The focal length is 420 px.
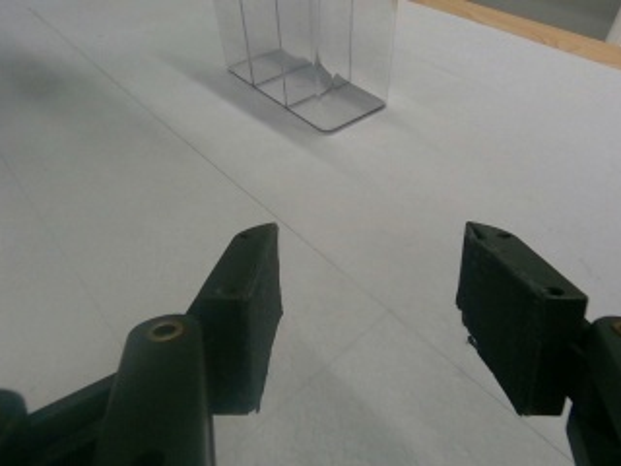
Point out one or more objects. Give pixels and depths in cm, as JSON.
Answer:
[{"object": "table", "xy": [68, 195], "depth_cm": 24.4}]

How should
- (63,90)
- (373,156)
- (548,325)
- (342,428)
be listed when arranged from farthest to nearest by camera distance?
1. (63,90)
2. (373,156)
3. (342,428)
4. (548,325)

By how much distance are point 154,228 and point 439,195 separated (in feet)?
0.503

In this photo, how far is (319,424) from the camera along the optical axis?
151 millimetres

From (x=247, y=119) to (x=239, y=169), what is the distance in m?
0.054

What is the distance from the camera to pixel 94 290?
0.648 ft

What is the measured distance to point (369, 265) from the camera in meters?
0.199

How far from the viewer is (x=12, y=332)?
18.4 cm

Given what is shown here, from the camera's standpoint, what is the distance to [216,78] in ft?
1.087

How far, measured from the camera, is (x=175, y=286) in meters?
0.197

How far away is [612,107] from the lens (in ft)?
0.926

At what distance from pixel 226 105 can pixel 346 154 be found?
0.102 meters

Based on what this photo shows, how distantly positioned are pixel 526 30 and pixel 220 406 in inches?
19.04

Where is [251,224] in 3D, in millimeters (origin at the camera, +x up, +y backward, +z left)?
(5, -221, 30)

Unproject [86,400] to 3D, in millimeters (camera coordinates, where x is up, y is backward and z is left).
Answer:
(-25, -65, 34)

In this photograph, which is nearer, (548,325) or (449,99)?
(548,325)

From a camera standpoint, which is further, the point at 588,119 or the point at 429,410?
the point at 588,119

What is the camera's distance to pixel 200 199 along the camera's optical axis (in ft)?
0.777
